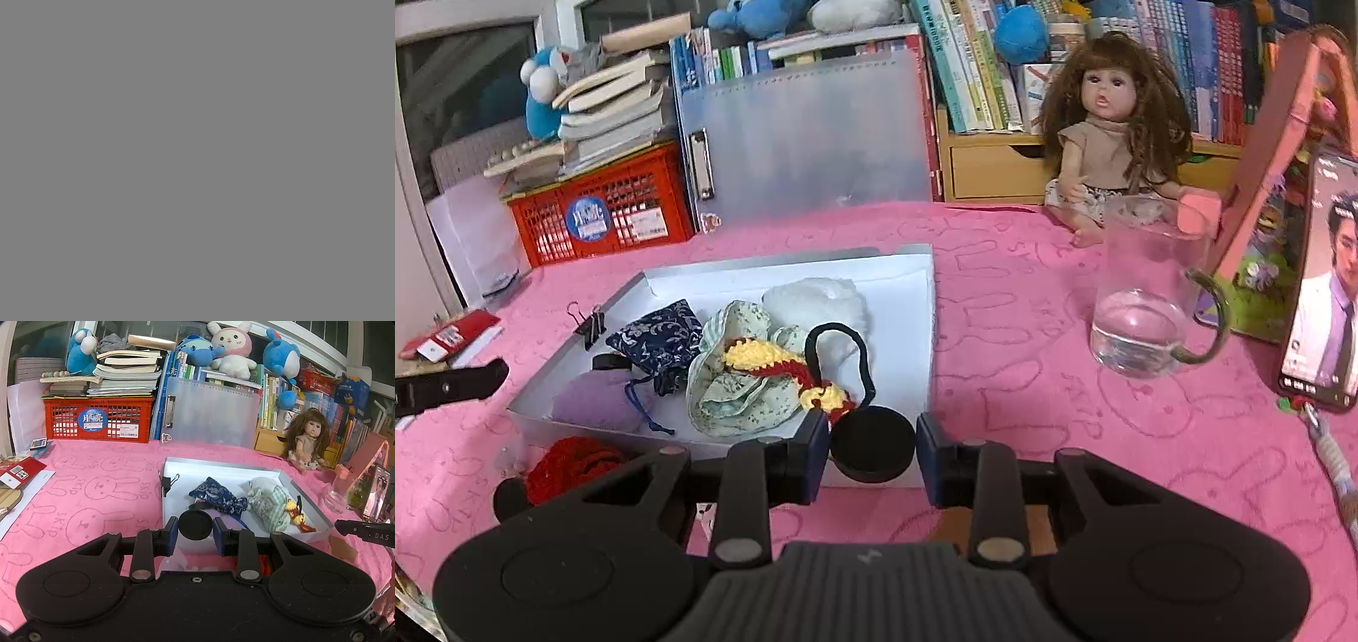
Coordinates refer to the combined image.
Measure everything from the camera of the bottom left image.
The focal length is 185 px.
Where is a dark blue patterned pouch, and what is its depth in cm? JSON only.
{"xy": [217, 496], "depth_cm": 29.4}
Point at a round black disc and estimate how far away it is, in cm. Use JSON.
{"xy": [195, 524], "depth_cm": 15.4}
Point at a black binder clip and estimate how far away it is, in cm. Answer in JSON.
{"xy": [167, 483], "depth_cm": 30.7}
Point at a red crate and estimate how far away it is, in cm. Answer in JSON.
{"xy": [98, 419], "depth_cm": 50.1}
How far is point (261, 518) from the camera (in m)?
0.31
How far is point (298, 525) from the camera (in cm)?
30.3
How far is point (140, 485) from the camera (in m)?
0.35
